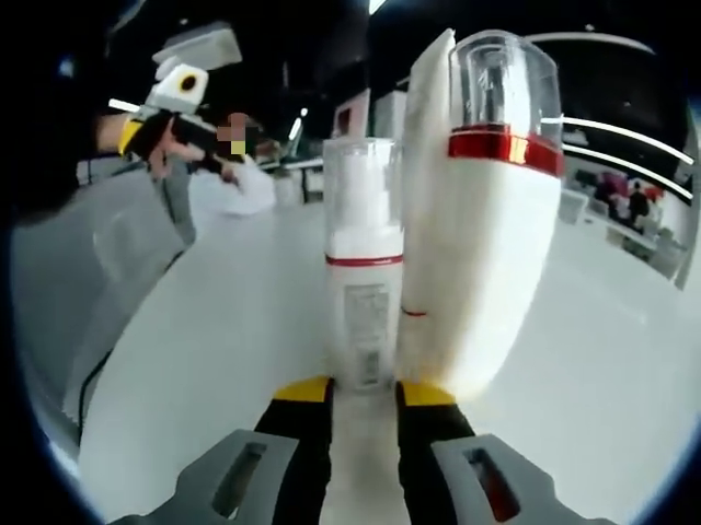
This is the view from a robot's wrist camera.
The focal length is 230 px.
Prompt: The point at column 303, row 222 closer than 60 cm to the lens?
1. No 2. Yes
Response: 2

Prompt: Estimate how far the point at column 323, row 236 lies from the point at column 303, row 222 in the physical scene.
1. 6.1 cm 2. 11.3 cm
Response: 2

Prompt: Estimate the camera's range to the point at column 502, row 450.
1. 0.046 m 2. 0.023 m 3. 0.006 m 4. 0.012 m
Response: 1

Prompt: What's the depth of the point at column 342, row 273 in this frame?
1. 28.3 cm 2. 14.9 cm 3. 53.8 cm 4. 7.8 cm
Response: 4

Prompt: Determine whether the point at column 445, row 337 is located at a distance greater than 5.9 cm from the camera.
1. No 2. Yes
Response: 2

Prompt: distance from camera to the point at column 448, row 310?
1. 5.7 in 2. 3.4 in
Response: 2

